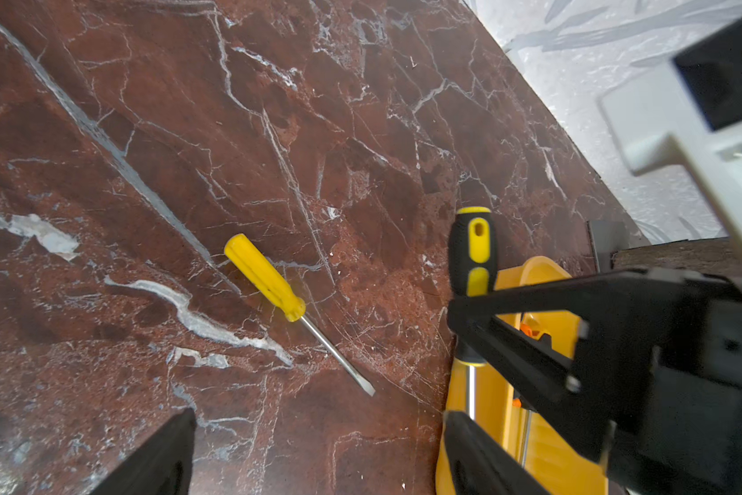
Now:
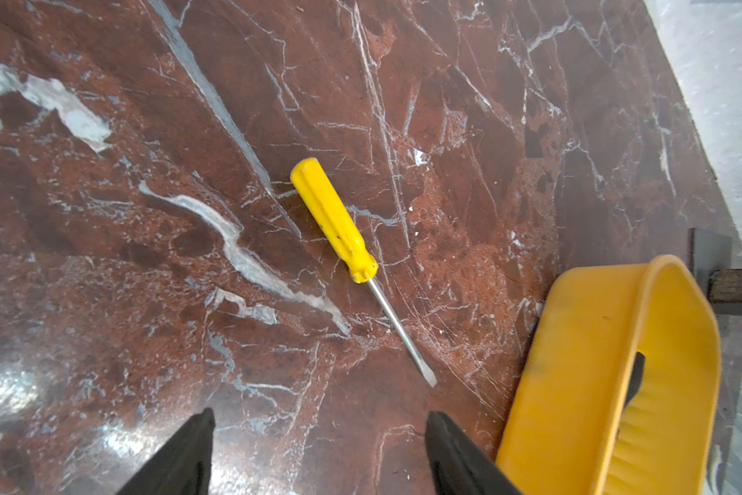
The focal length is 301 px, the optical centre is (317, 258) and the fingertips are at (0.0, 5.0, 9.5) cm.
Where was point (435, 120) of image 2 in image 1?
[342, 181]
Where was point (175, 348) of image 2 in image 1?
[145, 402]
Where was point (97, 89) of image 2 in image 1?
[65, 214]
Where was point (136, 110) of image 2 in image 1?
[97, 224]
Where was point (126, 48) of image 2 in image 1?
[85, 180]
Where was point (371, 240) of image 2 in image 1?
[300, 285]
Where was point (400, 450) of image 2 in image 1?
[351, 454]
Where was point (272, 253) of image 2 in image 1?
[218, 311]
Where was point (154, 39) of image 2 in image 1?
[106, 169]
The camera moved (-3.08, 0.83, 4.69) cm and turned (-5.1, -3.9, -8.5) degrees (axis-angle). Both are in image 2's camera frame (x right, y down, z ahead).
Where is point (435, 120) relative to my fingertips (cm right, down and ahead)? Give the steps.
Same point in image 1: (342, 181)
Lens distortion: small
With the camera's turn undone = (342, 181) rotated by (5.1, 3.9, 8.5) degrees = (377, 157)
Parallax in x = 377 - 435 = -58 px
Pixels from centre = 377 - 317 = 60 px
Depth = (focal length * move right - pixels from centre * move ahead) / parallax = (301 * (-3.08) - 60 * 4.69) / (-58) = (-927.08 - 281.4) / (-58) = -1208.48 / (-58) = 20.8 cm
Right of the camera ~ 8.3 cm
Down from the camera ~ -9.0 cm
From the fingertips = (right, down, depth) - fingertips = (8.3, -9.0, 20.8) - (0.0, 5.0, 9.5) = (8.3, -14.0, 11.3) cm
Between the fingers? no
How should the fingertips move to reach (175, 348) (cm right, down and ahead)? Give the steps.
Same point in image 1: (145, 402)
Lens distortion: small
With the camera's turn undone = (145, 402) rotated by (5.1, 3.9, 8.5) degrees = (160, 343)
Parallax in x = 160 - 175 = -15 px
Pixels from centre = 160 - 317 = -157 px
Depth = (focal length * move right - pixels from centre * move ahead) / parallax = (301 * (-3.08) - (-157) * 4.69) / (-15) = (-927.08 - (-736.33)) / (-15) = -190.75 / (-15) = 12.7 cm
Right of the camera ~ -6.0 cm
Down from the camera ~ 3.6 cm
From the fingertips = (right, down, depth) - fingertips = (-6.0, 3.6, 12.7) - (0.0, 5.0, 9.5) = (-6.0, -1.4, 3.2) cm
Between the fingers? no
